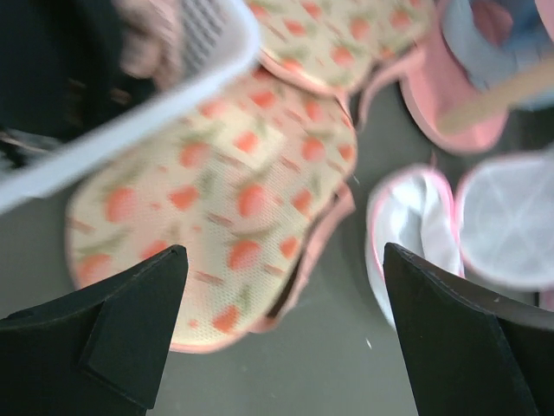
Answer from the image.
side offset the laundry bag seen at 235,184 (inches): 1.6 to the left
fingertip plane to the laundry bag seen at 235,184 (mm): 124
